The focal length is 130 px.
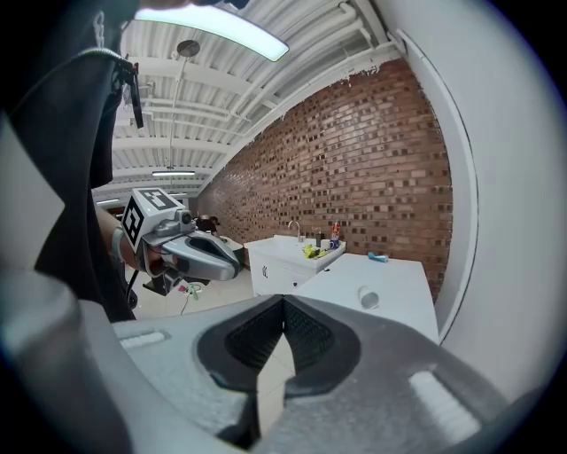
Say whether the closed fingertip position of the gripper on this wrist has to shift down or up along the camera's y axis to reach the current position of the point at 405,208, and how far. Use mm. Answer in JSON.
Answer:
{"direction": "up", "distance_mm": 192}

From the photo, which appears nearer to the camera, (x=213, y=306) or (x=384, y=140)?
(x=384, y=140)

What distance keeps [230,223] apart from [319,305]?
3.230 metres

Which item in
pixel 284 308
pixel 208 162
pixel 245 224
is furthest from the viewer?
pixel 208 162

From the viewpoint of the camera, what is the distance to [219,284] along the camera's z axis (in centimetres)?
208.9

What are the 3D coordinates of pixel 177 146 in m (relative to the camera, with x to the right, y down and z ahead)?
(-2.299, -1.757, 2.202)

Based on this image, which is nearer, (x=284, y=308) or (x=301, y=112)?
(x=284, y=308)

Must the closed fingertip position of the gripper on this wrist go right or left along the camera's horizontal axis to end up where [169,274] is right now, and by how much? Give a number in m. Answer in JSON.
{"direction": "left", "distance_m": 0.165}

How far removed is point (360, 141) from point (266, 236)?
1.690 metres

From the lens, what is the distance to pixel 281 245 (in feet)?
4.869

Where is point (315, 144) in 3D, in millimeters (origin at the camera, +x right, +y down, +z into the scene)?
(337, -880, 1261)

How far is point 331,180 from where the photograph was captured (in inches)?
47.18

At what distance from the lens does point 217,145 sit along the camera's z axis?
9.070 ft

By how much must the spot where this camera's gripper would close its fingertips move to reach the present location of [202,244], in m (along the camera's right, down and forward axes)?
(-0.127, -0.026, 0.095)

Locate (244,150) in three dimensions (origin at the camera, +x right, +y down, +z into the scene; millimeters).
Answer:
(-768, -1501, 2340)

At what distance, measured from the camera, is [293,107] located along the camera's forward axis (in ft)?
4.547

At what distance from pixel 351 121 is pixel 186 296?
9.787 ft

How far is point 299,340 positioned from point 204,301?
2117mm

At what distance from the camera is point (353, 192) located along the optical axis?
1063mm

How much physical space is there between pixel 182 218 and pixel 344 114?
1.511 metres

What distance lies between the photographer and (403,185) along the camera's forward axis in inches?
30.33

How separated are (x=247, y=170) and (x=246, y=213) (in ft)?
2.563

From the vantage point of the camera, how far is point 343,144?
1.058 m

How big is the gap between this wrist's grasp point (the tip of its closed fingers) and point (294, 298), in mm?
17

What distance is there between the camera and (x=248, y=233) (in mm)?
2459

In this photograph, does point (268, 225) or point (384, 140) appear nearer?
point (384, 140)

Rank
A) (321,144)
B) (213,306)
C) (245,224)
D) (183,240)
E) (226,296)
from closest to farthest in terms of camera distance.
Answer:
(183,240) → (321,144) → (213,306) → (226,296) → (245,224)
